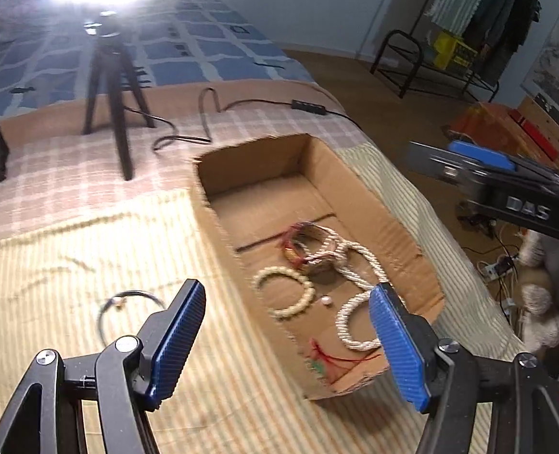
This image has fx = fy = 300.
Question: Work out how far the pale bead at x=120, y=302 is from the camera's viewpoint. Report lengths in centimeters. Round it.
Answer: 24 cm from the camera.

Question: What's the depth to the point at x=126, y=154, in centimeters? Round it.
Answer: The depth is 33 cm.

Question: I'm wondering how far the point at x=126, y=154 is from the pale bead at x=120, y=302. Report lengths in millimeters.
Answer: Straight line: 186 mm.

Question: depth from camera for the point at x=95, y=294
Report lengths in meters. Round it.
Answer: Depth: 0.24 m.

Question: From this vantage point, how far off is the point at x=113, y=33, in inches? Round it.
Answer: The point at x=113, y=33 sits about 9 in away.

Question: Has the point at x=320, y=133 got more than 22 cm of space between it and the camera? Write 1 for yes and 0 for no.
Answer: 1

